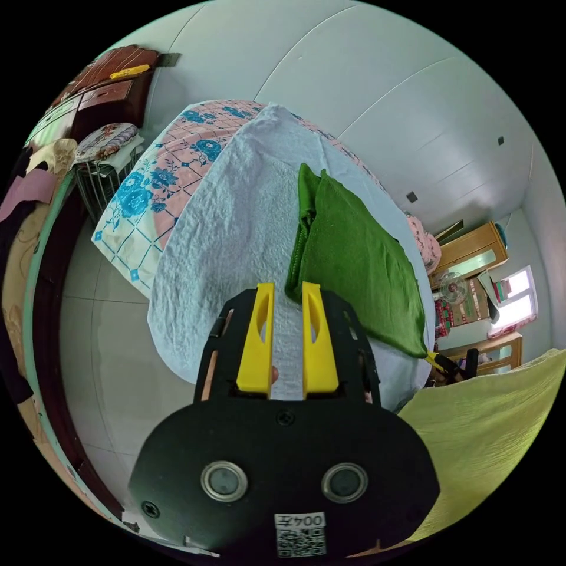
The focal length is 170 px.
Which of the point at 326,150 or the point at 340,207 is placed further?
the point at 326,150

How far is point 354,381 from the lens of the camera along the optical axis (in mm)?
62

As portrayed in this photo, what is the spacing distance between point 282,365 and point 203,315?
119mm

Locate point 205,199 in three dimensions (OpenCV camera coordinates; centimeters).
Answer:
(-11.3, -12.7, 20.3)

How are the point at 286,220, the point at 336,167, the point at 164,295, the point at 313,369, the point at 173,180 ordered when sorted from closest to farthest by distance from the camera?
the point at 313,369
the point at 164,295
the point at 173,180
the point at 286,220
the point at 336,167

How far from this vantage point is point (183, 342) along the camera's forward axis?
0.516ft

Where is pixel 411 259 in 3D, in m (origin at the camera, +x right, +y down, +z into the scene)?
(0.669, -0.152, 0.724)

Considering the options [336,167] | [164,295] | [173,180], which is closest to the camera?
[164,295]

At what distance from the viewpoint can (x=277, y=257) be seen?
10.14 inches

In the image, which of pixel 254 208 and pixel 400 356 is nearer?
pixel 254 208

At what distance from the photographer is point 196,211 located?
190 mm

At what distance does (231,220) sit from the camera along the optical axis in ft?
0.711

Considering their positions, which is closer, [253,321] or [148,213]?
[253,321]

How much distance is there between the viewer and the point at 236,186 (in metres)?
0.239

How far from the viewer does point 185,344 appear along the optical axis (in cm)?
15.8

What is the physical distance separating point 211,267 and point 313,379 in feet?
0.527

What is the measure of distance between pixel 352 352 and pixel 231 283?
159mm

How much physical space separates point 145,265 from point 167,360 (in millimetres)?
123

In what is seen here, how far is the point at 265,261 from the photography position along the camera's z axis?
243 mm

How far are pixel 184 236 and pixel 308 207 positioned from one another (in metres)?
0.235

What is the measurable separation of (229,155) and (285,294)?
0.282m

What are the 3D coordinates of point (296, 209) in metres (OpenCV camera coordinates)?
(0.025, -0.163, 0.322)

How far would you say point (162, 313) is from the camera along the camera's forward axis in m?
0.150
